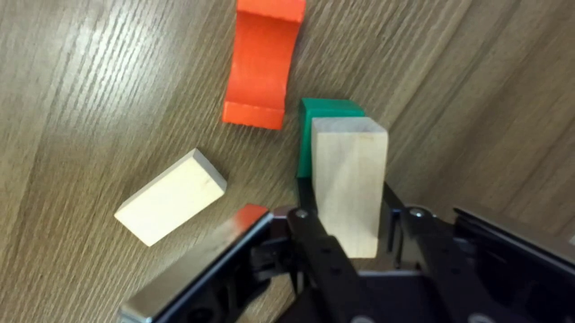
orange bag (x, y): no orange bag visible
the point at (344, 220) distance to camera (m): 0.156
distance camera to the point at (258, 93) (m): 0.167
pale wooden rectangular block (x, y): (350, 179)
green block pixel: (332, 107)
